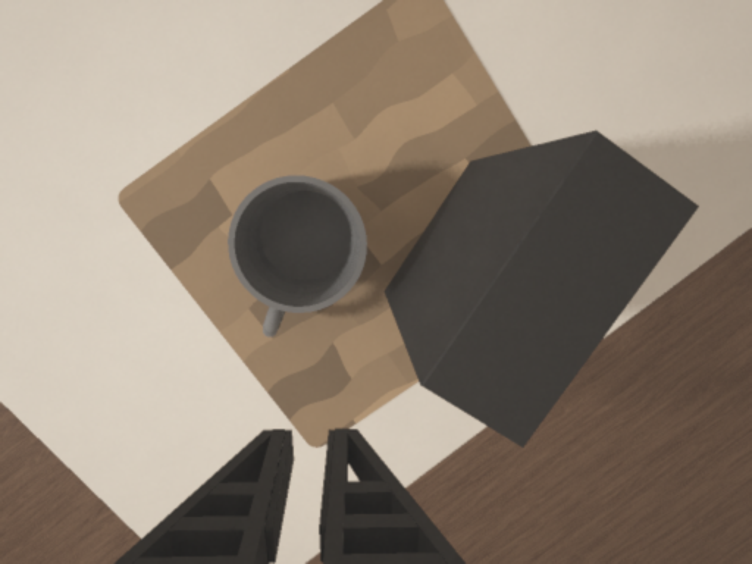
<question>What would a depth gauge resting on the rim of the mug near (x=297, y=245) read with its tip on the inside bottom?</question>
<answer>6.9 cm</answer>
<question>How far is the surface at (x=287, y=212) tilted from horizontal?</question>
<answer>0°</answer>
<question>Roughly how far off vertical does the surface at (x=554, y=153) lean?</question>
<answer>0°</answer>
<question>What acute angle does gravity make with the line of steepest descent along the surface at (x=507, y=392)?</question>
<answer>90°</answer>
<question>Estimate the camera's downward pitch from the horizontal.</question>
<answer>79°</answer>
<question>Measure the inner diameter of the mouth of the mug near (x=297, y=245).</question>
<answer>7.8 cm</answer>
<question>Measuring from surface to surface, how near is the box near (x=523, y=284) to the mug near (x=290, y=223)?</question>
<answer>3.1 cm</answer>
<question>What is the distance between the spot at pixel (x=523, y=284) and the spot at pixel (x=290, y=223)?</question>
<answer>22.6 cm</answer>
